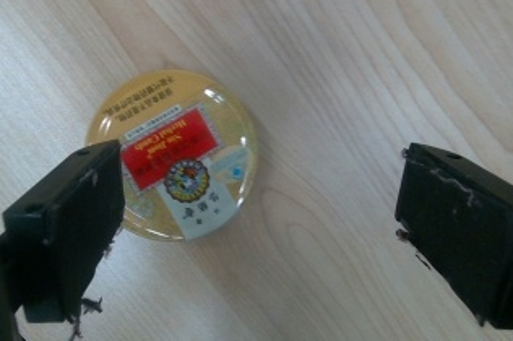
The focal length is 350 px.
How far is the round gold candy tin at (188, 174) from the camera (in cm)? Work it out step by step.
Physical span ≈ 6.8 cm
Edges: (143, 75), (213, 229)
Apparent span = √((213 - 143)² + (229 - 75)²) = 169 px
Distance = focal length · physical span / apparent span = 350 · 6.8 / 169 = 14.1 cm
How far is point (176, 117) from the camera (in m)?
0.143
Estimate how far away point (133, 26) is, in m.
0.162
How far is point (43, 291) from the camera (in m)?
0.066
